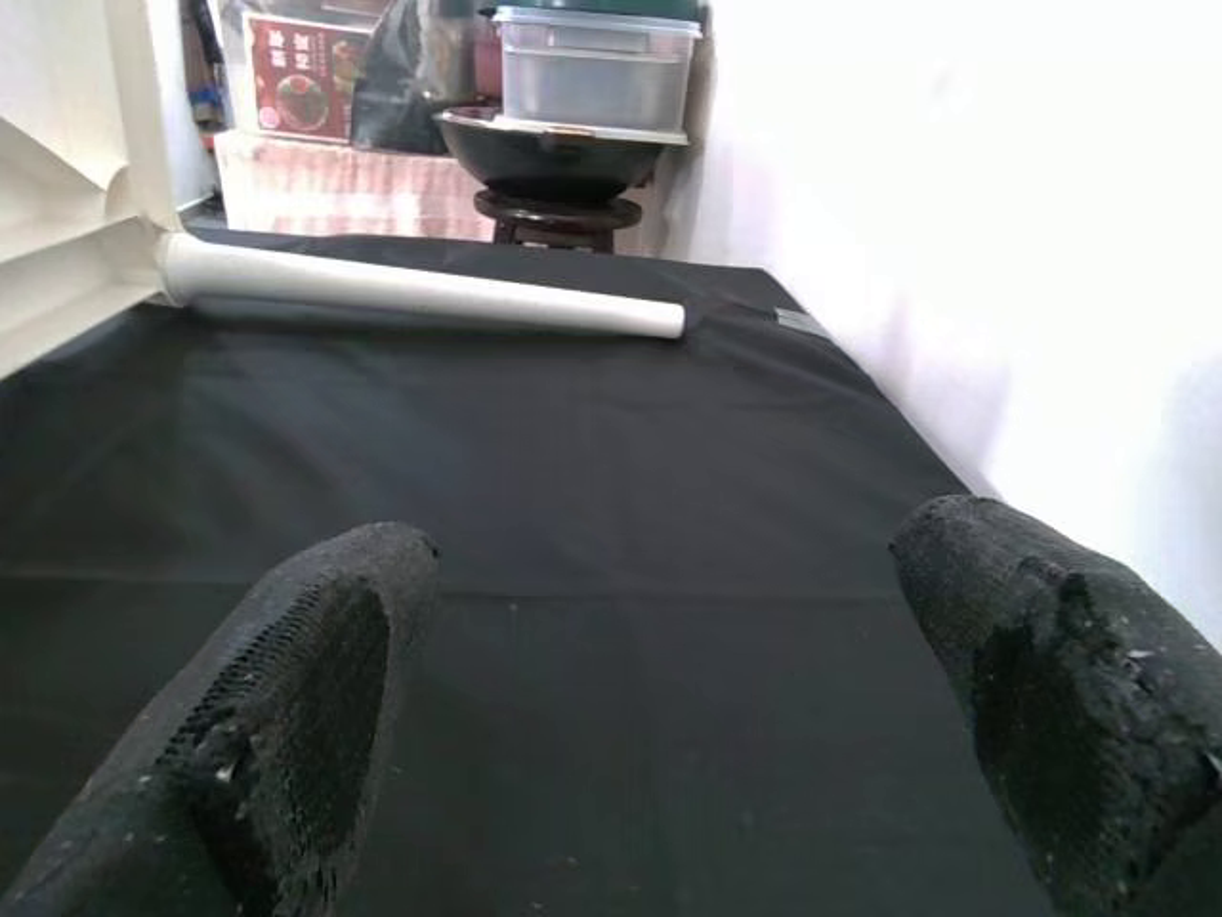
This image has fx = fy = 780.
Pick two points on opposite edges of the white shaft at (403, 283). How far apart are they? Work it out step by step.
Physical span ≈ 43.9 cm
Edge pixels: (163, 267), (677, 303)
Span in pixels = √((677 - 163)² + (303 - 267)²) = 515 px
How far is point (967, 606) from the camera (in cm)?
8.4
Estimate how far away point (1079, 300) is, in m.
0.409
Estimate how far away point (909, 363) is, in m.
0.579
